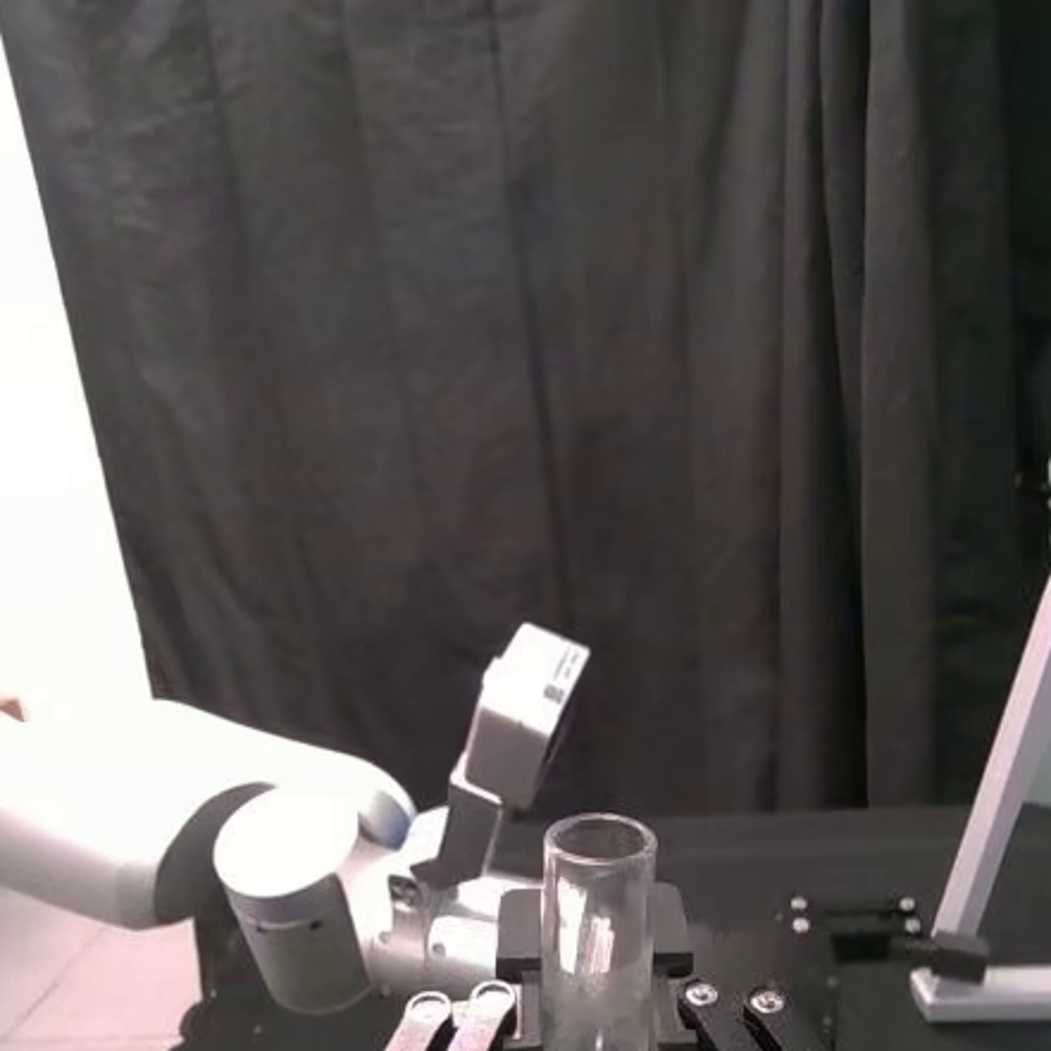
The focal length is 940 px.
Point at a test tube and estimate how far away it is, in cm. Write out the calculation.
Position in the image: (596, 871)
Edges: (542, 959), (650, 962)
Size in pixels = √((650 − 542)² + (962 − 959)²) = 108 px
True size ≈ 1.7 cm
Distance = focal length × true size / size in pixels = 940 × 1.7 / 108 = 14.8 cm
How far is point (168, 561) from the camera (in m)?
1.37
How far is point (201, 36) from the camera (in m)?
1.19
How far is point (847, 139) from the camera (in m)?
0.86
